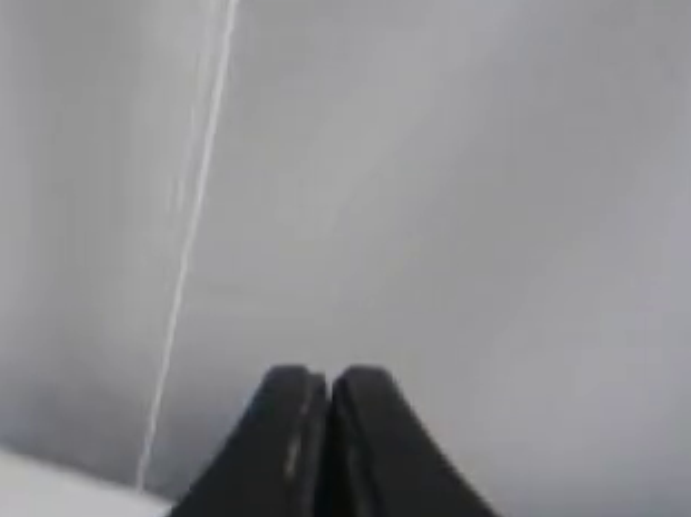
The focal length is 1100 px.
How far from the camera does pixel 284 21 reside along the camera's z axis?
788 mm

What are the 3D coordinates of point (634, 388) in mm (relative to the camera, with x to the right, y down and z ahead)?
(212, 95, 827)

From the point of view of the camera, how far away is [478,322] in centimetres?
83.7

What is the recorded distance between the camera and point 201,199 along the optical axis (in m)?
0.853

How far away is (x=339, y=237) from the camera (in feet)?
2.756

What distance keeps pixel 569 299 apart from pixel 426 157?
0.486 ft

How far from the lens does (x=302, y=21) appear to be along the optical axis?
0.785 metres

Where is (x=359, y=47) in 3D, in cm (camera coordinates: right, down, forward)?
(1.0, -15.2, 78.4)

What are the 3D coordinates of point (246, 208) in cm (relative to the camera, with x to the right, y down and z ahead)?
(-7.7, -3.9, 84.8)

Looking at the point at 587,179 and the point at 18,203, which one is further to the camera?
the point at 18,203

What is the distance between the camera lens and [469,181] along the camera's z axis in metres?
0.801

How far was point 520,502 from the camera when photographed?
34.66 inches

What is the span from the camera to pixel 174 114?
2.726 ft

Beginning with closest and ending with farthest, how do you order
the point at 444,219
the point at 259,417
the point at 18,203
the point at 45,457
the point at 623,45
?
the point at 259,417, the point at 623,45, the point at 444,219, the point at 18,203, the point at 45,457

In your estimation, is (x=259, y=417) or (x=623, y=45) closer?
(x=259, y=417)

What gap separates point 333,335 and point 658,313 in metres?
0.245

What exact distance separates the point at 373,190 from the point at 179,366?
0.232 m

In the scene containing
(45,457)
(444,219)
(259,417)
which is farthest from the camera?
(45,457)

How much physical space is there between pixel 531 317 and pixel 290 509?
754 millimetres

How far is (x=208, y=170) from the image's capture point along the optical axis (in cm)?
84.3

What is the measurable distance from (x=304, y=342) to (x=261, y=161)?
151 mm

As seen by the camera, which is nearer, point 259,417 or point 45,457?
point 259,417

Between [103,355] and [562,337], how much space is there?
1.245ft
